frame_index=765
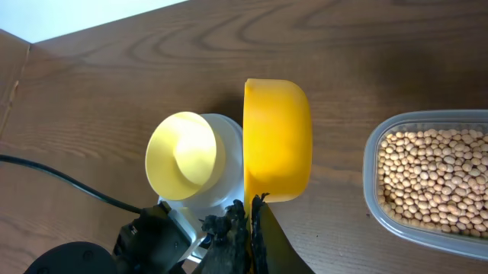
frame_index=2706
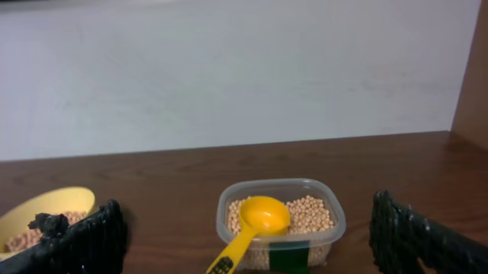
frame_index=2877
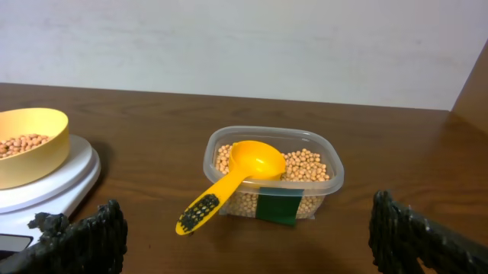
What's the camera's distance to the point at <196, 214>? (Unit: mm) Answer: 204 millimeters
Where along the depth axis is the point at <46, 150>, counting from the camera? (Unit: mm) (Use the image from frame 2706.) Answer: 648 millimeters
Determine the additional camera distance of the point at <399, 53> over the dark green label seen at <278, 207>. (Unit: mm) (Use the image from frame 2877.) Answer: 287 millimeters
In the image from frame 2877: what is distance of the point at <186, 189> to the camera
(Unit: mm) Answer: 334 millimeters
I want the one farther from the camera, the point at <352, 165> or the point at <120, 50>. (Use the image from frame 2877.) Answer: the point at <120, 50>
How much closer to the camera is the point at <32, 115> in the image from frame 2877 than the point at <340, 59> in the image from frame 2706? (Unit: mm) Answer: 252 millimeters
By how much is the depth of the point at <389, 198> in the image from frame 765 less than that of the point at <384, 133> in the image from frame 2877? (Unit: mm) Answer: 265 millimeters
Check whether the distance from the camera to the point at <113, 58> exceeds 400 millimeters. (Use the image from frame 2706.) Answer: yes
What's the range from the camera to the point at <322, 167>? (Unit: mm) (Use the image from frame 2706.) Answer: 533 millimeters
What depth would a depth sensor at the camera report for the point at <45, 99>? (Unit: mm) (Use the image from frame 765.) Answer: 696 millimeters
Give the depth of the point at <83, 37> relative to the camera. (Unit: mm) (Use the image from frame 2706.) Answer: 544 millimeters
